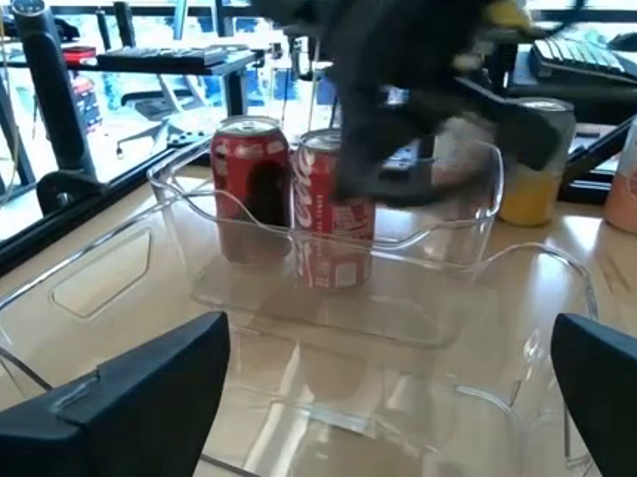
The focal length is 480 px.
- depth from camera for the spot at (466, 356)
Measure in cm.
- 33.1 centimetres.
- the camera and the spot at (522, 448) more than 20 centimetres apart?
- Yes.
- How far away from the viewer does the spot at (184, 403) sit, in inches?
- 3.3 inches.
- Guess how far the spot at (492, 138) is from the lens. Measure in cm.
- 23.8 centimetres.
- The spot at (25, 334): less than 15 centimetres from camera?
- No.
